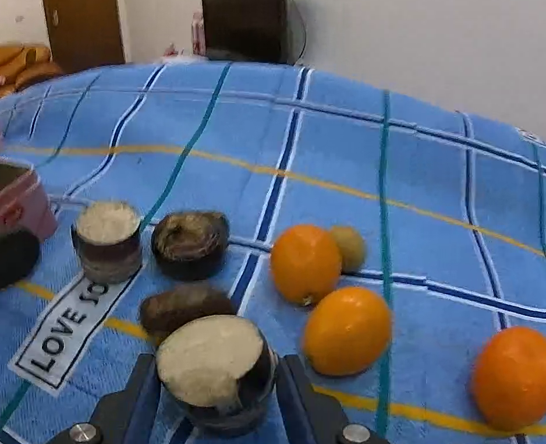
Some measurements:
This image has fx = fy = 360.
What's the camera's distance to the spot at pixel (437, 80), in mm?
Somewhere near 1157 millimeters.

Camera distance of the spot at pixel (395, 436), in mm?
Its depth is about 120 millimeters.

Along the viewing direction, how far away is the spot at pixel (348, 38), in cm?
Roughly 140.3 centimeters.

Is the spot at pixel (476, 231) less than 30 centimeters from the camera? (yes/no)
Yes

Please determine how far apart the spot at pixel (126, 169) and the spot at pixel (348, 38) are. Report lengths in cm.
Estimated: 144.1 centimeters.

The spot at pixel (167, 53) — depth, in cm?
Depth: 231.6 centimeters.

